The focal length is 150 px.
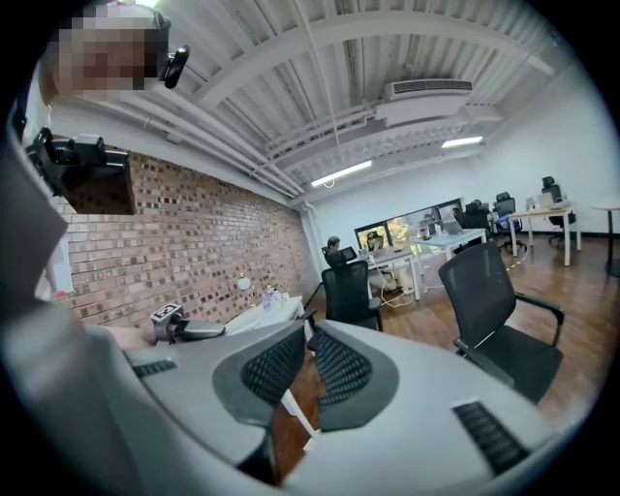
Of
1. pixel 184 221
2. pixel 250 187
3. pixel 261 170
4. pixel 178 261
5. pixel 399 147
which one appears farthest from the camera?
pixel 399 147

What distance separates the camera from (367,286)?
1294 mm

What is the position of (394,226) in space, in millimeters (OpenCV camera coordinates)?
(2414, -556, 3784)

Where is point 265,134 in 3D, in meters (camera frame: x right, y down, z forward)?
(-0.651, -1.660, 1.810)

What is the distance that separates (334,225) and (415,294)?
2687mm

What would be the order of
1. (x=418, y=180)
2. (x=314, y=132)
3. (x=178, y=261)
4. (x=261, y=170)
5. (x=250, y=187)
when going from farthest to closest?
(x=418, y=180) → (x=250, y=187) → (x=261, y=170) → (x=314, y=132) → (x=178, y=261)

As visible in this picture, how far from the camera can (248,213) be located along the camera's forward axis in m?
2.079

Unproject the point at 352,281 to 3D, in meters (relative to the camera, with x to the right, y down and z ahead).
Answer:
(0.416, 0.351, 1.379)

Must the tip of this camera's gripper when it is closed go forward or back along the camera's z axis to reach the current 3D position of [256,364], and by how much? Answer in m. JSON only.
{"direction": "back", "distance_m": 0.044}

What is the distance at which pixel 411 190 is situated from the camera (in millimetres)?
3436

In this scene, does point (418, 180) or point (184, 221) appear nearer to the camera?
point (184, 221)

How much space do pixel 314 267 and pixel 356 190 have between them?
2.504 m

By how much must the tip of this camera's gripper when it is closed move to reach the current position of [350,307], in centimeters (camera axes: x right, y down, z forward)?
(38.9, 53.2, 118.4)

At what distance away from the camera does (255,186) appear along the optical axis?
245.8 cm

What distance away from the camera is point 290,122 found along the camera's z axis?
1.712 m

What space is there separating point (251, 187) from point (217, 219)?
1.100 m

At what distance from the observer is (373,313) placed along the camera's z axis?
1.167m

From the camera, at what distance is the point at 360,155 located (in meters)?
3.122

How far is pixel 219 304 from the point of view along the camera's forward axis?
1.213 m

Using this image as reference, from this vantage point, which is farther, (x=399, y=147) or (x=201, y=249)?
(x=399, y=147)

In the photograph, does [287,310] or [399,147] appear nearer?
[287,310]

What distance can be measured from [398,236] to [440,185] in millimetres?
1992

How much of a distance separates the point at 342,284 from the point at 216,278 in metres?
1.256

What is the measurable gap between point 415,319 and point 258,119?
3238 millimetres

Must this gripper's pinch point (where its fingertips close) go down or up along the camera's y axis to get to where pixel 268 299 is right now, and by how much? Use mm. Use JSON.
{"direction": "down", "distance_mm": 457}

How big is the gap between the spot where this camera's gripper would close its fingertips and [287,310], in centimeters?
126.1

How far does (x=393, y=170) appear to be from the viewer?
3010 mm
